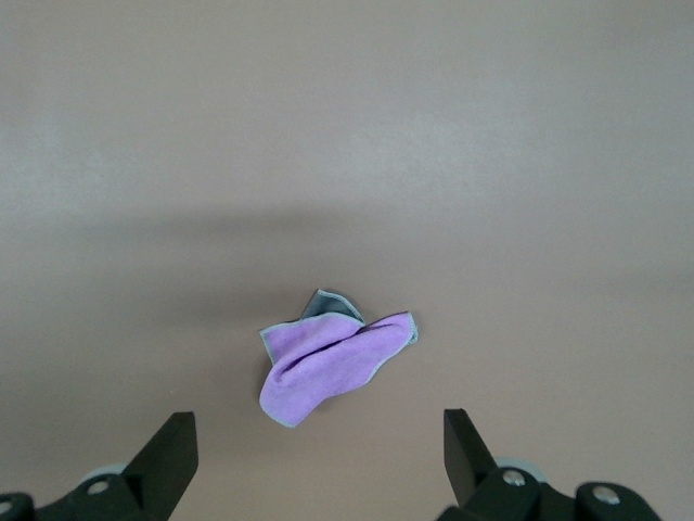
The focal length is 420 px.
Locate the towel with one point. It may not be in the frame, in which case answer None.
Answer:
(321, 372)
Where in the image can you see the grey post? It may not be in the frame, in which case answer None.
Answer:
None
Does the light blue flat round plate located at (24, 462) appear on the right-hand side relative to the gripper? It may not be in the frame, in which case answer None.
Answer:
None
